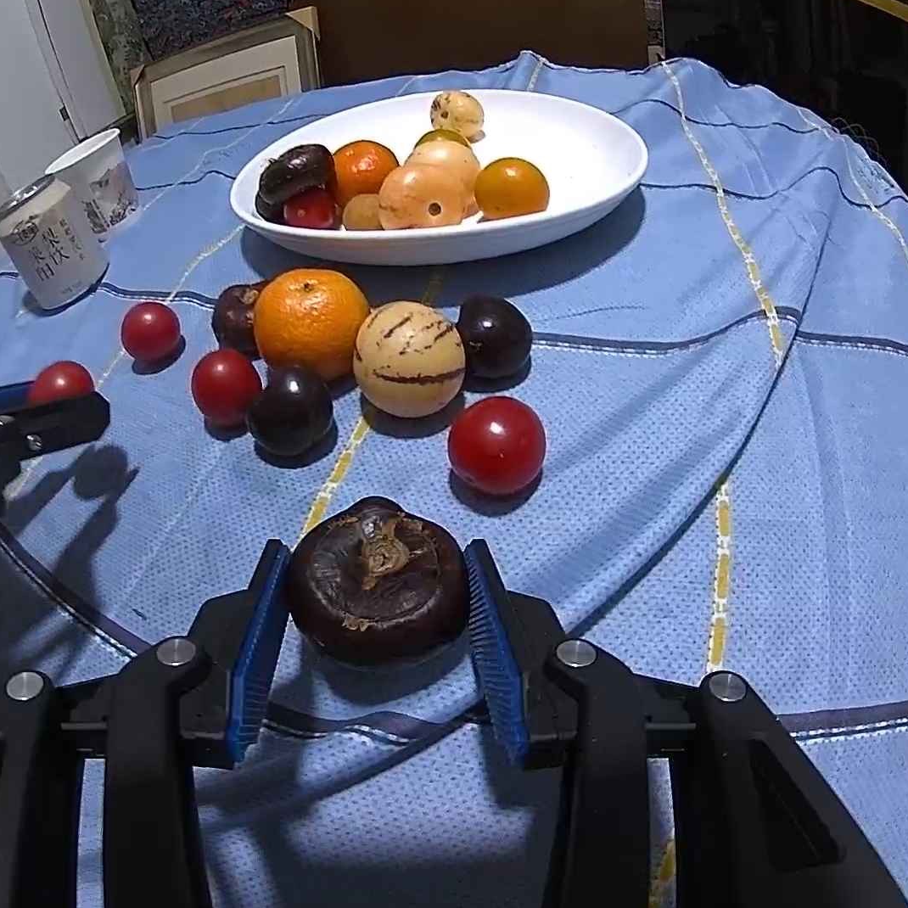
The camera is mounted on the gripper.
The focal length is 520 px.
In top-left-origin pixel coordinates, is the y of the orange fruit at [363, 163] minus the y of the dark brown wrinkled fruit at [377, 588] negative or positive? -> Negative.
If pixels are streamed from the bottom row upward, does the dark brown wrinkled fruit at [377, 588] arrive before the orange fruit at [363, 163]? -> Yes.
